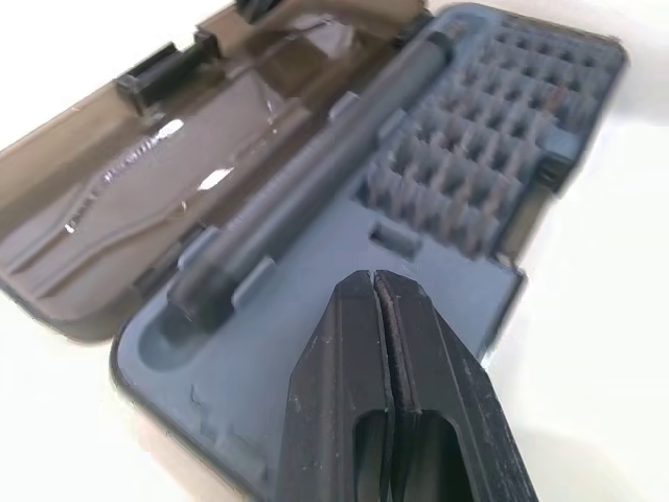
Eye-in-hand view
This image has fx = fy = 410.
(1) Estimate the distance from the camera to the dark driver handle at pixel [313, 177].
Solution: From the look of it, the dark driver handle at pixel [313, 177] is 0.121 meters from the camera.
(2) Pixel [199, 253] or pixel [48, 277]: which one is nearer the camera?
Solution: In the depth comparison of pixel [199, 253] and pixel [48, 277], the closer one is pixel [199, 253].
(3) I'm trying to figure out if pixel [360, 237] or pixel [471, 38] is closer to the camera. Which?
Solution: Checking pixel [360, 237] against pixel [471, 38], the one with less depth is pixel [360, 237].
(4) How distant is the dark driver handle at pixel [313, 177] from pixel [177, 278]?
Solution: The estimated distance from the dark driver handle at pixel [313, 177] to pixel [177, 278] is 0.047 meters.
